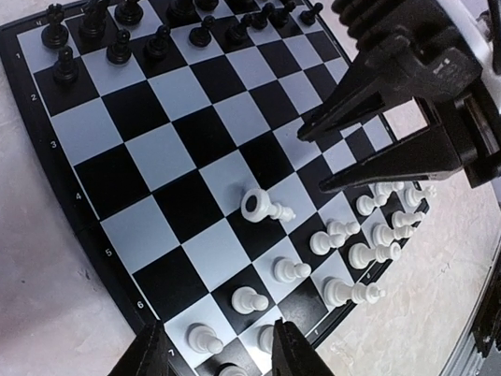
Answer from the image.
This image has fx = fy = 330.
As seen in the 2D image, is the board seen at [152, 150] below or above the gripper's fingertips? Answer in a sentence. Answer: In the 2D image, the board seen at [152, 150] is above the gripper's fingertips.
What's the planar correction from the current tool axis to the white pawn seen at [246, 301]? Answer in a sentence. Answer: The sideways and vertical offset from the gripper's axis to the white pawn seen at [246, 301] is 1.6 cm to the right and 5.1 cm down.
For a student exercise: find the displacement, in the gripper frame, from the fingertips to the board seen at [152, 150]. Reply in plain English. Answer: Should be 3.6 cm to the left, 1.8 cm up and 11.0 cm forward.
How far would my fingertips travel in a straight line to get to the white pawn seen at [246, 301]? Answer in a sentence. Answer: I estimate 8.1 cm.
